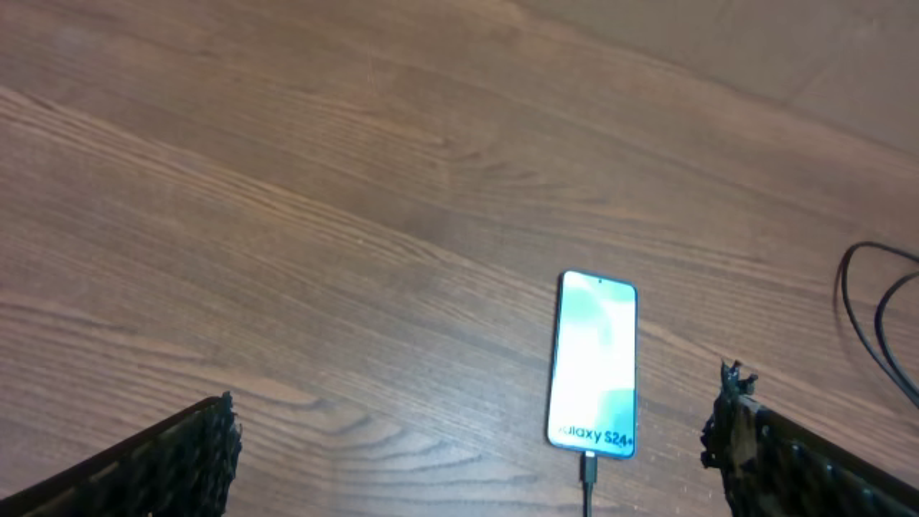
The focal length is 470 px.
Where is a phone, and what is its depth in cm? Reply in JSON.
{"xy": [592, 424], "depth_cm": 38.9}
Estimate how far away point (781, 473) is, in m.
0.077
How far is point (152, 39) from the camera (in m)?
0.482
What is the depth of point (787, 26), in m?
0.540
